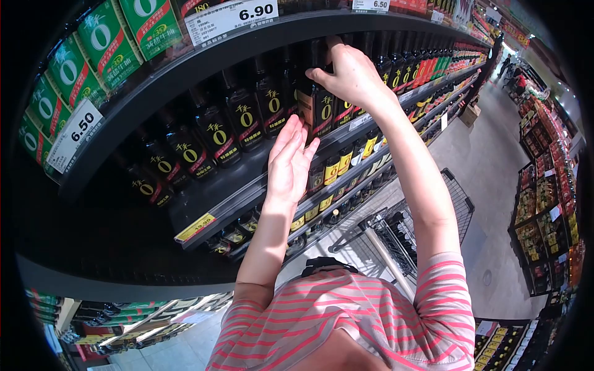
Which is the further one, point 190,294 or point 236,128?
point 190,294

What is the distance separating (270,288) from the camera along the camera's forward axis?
0.360 meters

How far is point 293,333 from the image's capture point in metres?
0.201

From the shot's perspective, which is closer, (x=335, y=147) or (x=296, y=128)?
(x=296, y=128)

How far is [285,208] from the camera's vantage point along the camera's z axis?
0.314 m

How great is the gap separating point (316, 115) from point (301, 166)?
106 mm

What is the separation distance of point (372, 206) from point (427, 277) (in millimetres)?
1390

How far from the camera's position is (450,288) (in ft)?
0.521

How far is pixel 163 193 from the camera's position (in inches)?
13.36

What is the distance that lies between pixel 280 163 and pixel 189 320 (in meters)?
0.952

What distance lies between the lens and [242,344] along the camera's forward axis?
0.603 ft

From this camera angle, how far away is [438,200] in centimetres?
23.1

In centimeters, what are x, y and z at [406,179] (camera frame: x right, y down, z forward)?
(15.7, -2.5, 25.1)

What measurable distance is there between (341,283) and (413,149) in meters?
0.244

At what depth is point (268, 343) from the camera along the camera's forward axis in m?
0.186

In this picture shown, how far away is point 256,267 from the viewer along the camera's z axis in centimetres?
34.0

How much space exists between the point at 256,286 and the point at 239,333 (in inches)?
5.46

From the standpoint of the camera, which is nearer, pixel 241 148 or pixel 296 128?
pixel 296 128

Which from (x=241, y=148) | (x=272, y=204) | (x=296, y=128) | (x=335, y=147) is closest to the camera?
(x=272, y=204)

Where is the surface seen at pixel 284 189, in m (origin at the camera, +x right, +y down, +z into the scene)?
(-0.025, -0.010, 0.294)

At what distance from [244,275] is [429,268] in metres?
0.330

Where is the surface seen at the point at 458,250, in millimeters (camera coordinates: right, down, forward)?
(240, 83, 206)

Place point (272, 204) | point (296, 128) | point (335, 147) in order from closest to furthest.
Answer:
point (272, 204)
point (296, 128)
point (335, 147)
